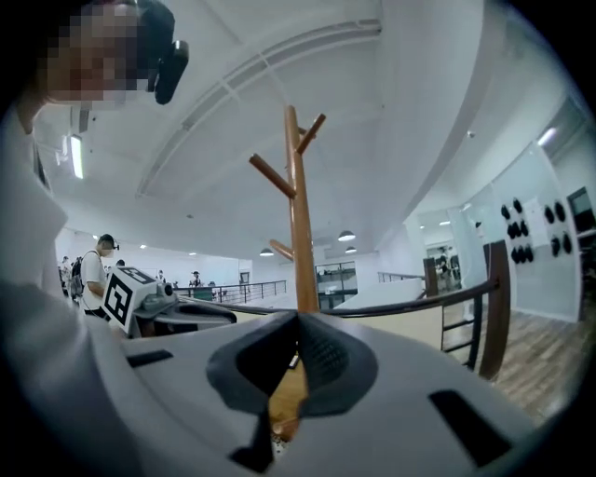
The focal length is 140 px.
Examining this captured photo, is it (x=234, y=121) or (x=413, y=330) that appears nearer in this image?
(x=413, y=330)

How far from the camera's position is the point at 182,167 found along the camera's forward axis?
2342mm

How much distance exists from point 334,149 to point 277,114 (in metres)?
1.275

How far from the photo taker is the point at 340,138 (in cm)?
224.5

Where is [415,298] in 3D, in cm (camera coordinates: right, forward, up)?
(181.9, 174.0, -93.1)

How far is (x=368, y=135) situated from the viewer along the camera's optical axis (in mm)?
2142

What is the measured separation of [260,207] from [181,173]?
231.8cm

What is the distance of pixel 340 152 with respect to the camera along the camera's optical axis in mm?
2550

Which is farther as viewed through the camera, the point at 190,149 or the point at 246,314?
the point at 190,149

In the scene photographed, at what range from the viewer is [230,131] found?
1.936 meters

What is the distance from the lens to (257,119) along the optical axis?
1827mm

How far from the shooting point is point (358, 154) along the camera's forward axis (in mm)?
2574

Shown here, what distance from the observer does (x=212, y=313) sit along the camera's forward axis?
0.632 ft

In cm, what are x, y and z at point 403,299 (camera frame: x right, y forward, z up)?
(161.3, 179.6, -93.6)

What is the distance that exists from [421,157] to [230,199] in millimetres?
4215

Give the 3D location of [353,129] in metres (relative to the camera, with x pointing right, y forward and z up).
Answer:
(0.954, 2.043, 1.981)

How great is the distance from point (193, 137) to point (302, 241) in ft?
10.257

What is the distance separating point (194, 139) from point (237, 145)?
32.55 inches

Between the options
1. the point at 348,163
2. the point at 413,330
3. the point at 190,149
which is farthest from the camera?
the point at 348,163

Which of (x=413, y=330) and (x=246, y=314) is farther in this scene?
(x=246, y=314)

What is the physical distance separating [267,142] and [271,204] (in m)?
1.965

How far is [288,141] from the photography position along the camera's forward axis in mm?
284

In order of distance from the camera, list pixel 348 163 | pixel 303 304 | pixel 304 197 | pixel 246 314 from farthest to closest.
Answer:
pixel 348 163, pixel 246 314, pixel 304 197, pixel 303 304
